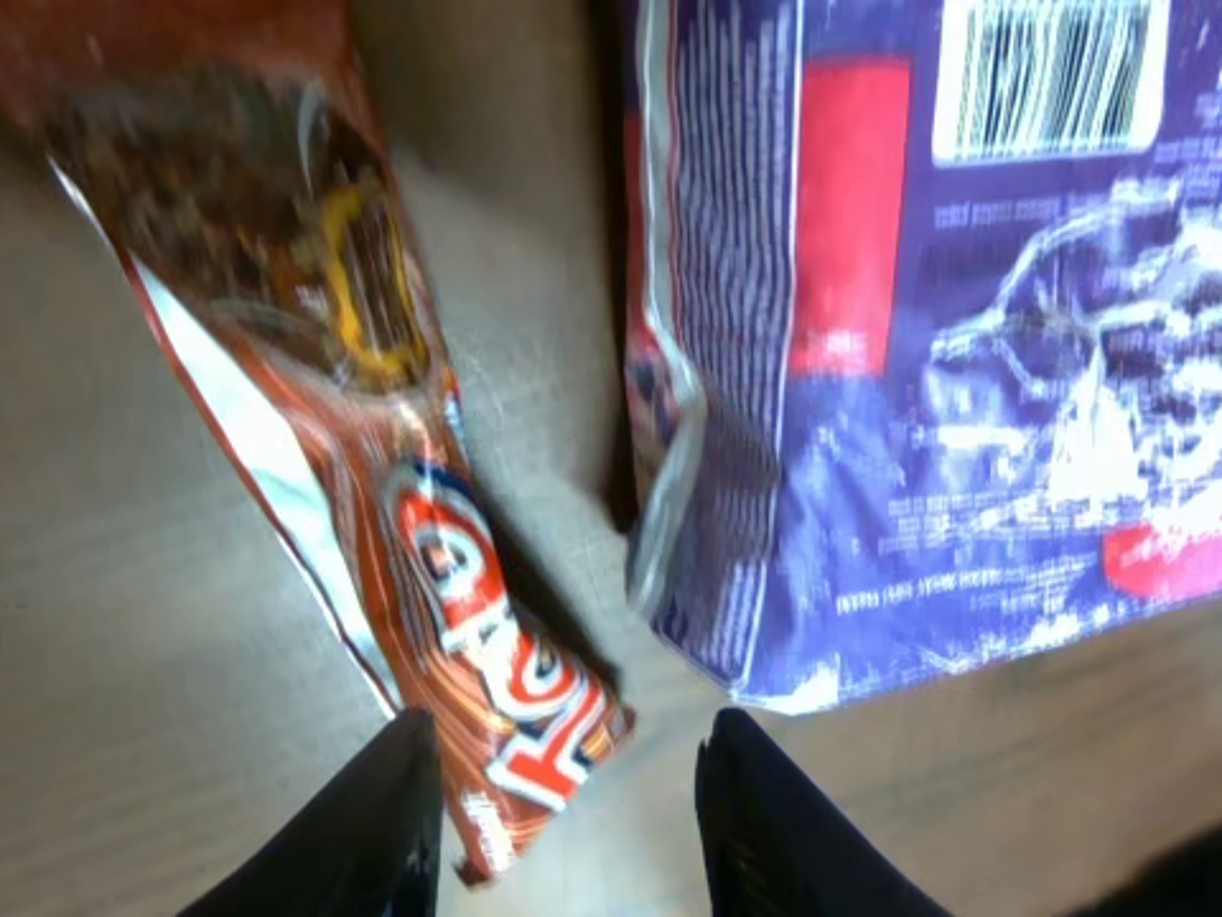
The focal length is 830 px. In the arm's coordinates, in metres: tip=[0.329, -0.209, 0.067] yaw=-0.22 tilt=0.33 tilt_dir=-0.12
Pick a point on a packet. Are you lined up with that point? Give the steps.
Packet: pixel (187, 100)
Where the gripper would land: (457, 529)
Error right in the image ~ -0.033 m
Error up in the image ~ 0.068 m
Image right, in the arm's axes = (cos(yaw), sin(yaw)) = (cos(-0.22), sin(-0.22)) = (0.976, -0.218)
Image up, in the arm's axes = (-sin(yaw), cos(yaw)) = (0.218, 0.976)
Move = error right * image right + error up * image up = -0.033 * (0.976, -0.218) + 0.068 * (0.218, 0.976) = (-0.017, 0.074) m
Goal = tip + move = (0.329, -0.209) + (-0.017, 0.074) = (0.312, -0.135) m
Length of the move = sqrt((-0.017)**2 + 0.074**2) = 0.076 m
Lined up (within 0.02 m)? 0.076 >= 0.02, so no
